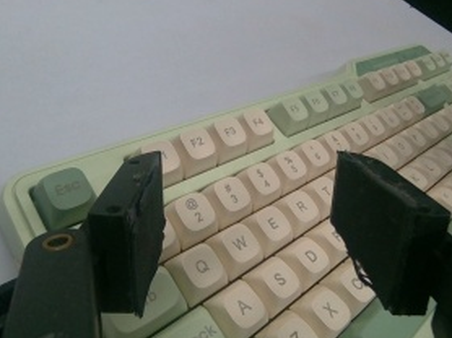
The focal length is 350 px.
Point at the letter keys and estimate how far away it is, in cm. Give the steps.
Location: (259, 247)
Edges: (225, 231), (249, 267)
Size in the image = sqrt((249 - 225)^2 + (267 - 231)^2) = 43 px
True size ≈ 1.6 cm
Distance = focal length * true size / size in the image = 350 * 1.6 / 43 = 13.0 cm
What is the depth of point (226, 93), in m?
0.248
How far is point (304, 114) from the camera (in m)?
0.190
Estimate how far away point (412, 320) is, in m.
0.139
